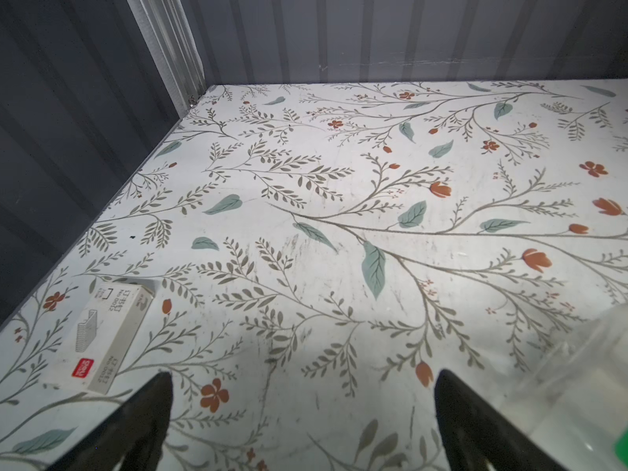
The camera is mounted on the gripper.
### which one closer to camera, the surface at (x=554, y=90) or the surface at (x=218, y=440)?
The surface at (x=218, y=440) is closest.

### Quick one: depth of the surface at (x=215, y=144)?
Its depth is about 0.277 m.

### Estimate the distance from the camera to the surface at (x=259, y=210).
The camera is 0.213 m from the surface at (x=259, y=210).

### Now determine: the surface at (x=132, y=279) or the surface at (x=305, y=186), which is farther from the camera?
The surface at (x=305, y=186) sits farther back.

### How far is the surface at (x=344, y=274) from me, looking through this camera?
0.172 m, roughly.

### How far are the surface at (x=305, y=186) and the surface at (x=554, y=90) from each other?
Looks like 0.281 m.

